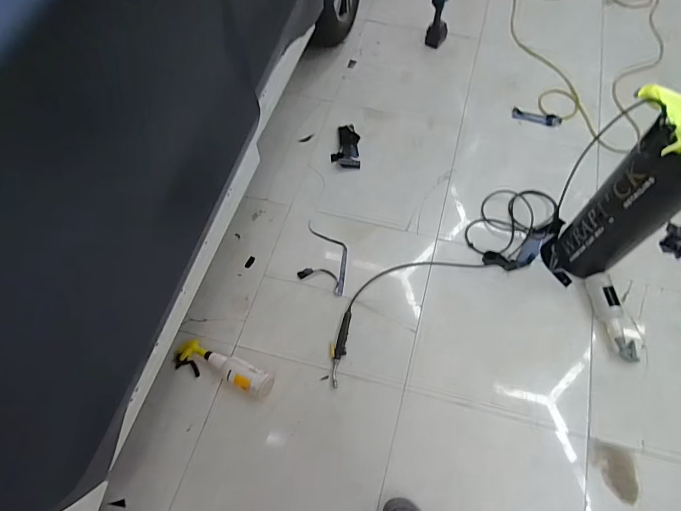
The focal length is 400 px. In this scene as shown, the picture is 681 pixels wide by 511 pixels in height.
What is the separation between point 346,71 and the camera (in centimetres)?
201.4

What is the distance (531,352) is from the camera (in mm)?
1393

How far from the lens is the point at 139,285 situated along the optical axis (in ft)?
3.051

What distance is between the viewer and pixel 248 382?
4.179 feet

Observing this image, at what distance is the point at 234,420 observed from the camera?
1300 millimetres

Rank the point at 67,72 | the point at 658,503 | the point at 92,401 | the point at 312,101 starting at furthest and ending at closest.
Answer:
the point at 312,101 > the point at 658,503 > the point at 92,401 > the point at 67,72

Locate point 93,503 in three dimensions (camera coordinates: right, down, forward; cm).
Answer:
(-54.4, 55.3, 89.0)

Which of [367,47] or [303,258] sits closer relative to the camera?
[303,258]

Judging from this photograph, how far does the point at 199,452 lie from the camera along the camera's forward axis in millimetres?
1264

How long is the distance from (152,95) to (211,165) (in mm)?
215

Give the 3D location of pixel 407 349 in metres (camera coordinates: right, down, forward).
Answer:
(0.235, 0.331, 1.357)

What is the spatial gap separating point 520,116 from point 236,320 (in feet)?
5.029

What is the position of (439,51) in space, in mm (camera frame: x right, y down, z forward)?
(499, -993, 2032)

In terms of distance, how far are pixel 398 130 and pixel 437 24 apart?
1.965 ft

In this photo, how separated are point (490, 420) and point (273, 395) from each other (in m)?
0.723

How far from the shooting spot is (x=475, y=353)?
135.4 centimetres

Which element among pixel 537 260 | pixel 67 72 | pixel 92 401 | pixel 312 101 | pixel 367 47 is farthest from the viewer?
pixel 367 47

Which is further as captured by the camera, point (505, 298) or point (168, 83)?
point (505, 298)

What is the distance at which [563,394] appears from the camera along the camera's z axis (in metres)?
1.294

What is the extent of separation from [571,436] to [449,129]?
1322 mm

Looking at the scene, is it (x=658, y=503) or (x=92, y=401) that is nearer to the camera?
(x=92, y=401)

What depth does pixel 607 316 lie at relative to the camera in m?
1.307

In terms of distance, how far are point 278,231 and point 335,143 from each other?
49.1 cm
